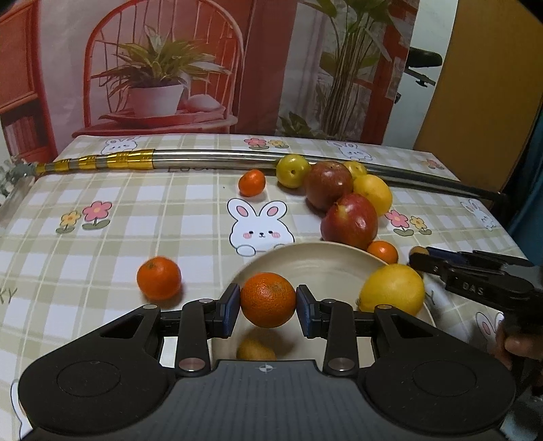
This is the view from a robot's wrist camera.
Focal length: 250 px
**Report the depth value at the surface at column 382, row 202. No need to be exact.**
about 30 cm

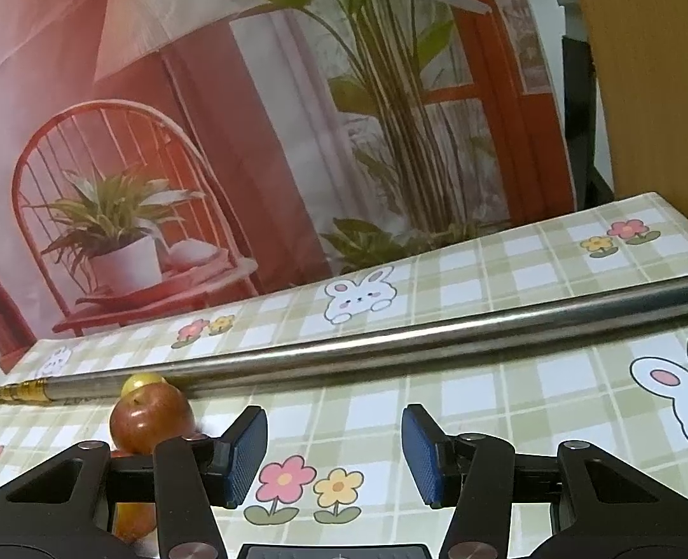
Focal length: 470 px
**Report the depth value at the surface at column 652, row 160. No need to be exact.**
about 41 cm

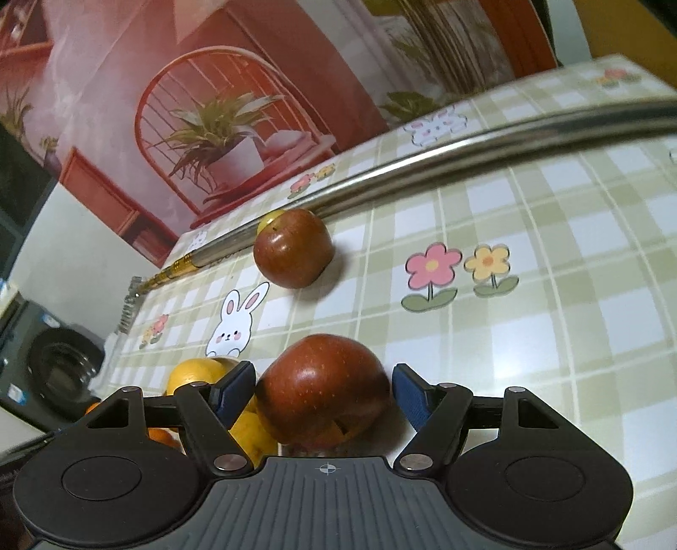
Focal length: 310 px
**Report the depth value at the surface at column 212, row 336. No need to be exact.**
about 33 cm

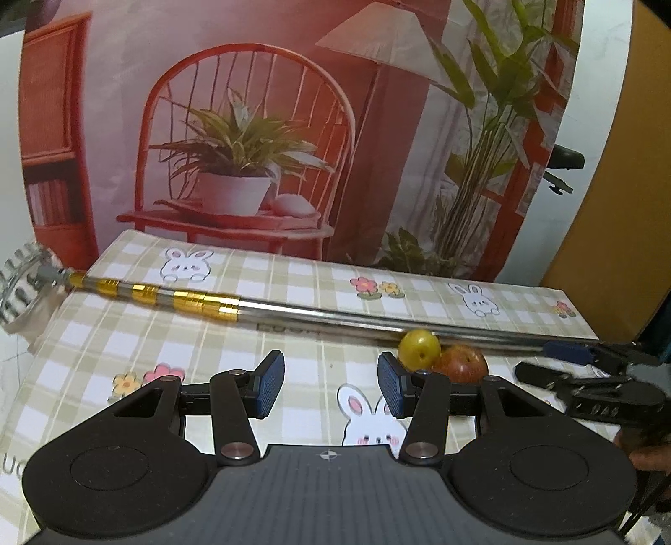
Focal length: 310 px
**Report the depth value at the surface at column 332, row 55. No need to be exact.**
about 44 cm

